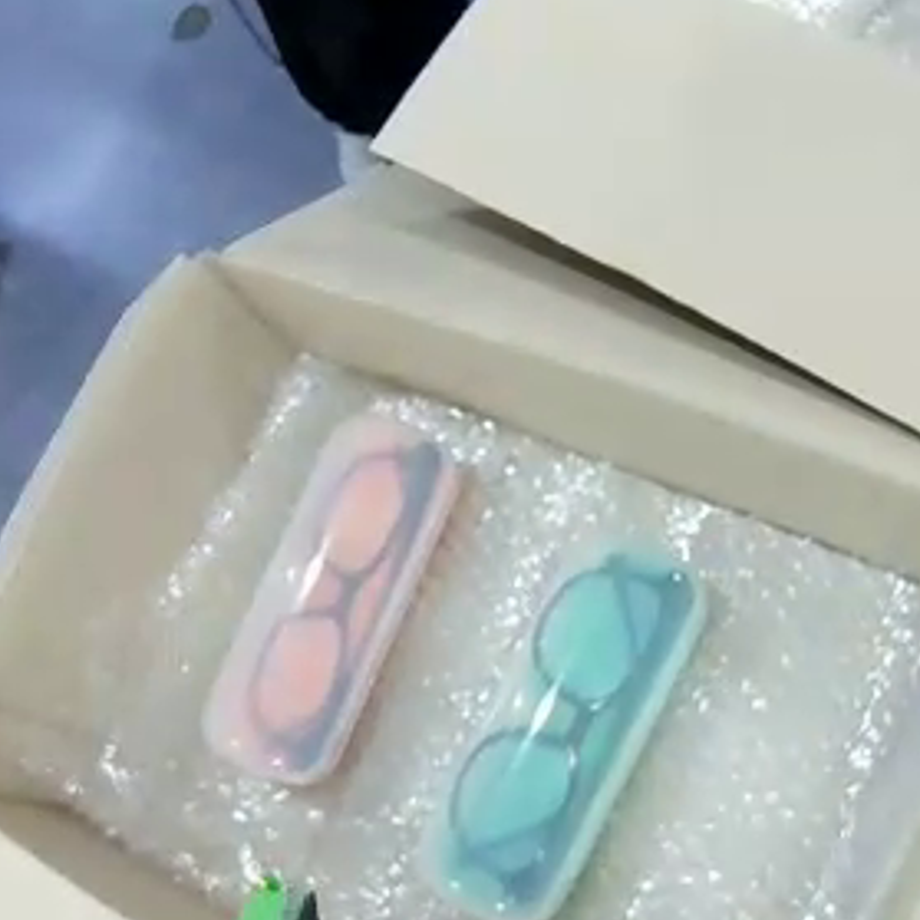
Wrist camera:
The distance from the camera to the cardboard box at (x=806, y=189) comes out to 43.6 centimeters.
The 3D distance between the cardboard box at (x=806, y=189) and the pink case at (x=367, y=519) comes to 23.9 centimeters.
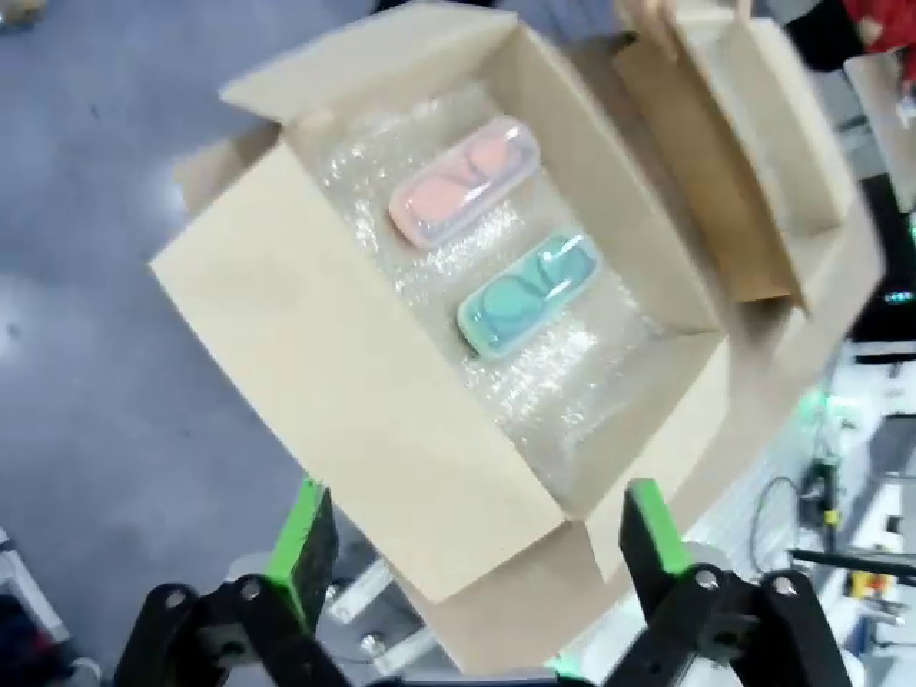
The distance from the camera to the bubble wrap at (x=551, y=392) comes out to 49.6 centimeters.
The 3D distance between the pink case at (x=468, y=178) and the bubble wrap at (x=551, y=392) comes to 22.0 centimeters.
